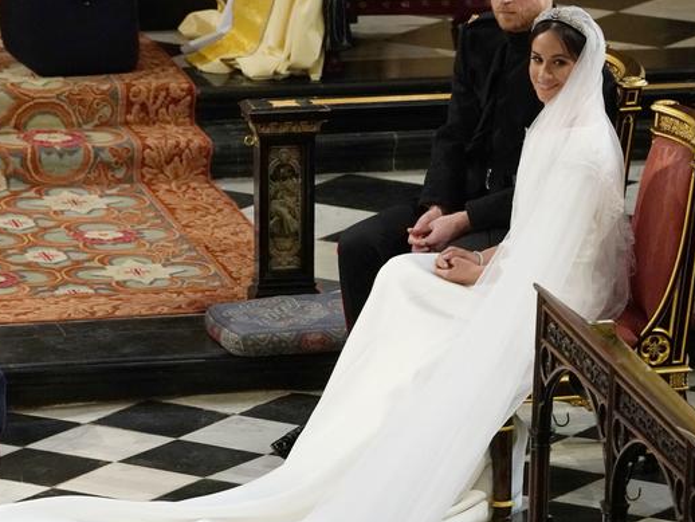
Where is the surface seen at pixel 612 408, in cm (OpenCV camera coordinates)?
(50, 28, 710)

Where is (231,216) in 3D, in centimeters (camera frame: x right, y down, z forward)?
(-48, -18, 1572)

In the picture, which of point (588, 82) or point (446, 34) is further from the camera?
point (446, 34)

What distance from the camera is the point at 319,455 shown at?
10.2 metres

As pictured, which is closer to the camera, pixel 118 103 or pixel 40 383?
pixel 40 383

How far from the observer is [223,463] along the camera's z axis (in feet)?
37.2

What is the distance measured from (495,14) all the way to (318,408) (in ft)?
4.65

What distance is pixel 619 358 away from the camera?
23.4ft

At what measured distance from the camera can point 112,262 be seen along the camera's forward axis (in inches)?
569

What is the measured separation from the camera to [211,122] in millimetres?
17416

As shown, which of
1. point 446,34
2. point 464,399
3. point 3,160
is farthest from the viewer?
point 446,34

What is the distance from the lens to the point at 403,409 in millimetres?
10014

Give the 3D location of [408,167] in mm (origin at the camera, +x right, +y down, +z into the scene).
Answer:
(281, -432, 17444)

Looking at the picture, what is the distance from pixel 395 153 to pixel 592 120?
7.12 metres

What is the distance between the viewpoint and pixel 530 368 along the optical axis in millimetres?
9985

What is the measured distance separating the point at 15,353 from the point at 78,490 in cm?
153

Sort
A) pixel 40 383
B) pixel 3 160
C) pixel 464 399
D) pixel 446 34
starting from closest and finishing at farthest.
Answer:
pixel 464 399
pixel 40 383
pixel 3 160
pixel 446 34

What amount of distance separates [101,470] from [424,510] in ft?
6.24

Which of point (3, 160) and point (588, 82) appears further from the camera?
point (3, 160)

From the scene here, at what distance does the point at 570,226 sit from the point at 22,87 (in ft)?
23.7

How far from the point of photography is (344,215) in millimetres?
15985

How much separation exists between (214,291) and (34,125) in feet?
11.4

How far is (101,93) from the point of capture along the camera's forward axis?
17.2 meters
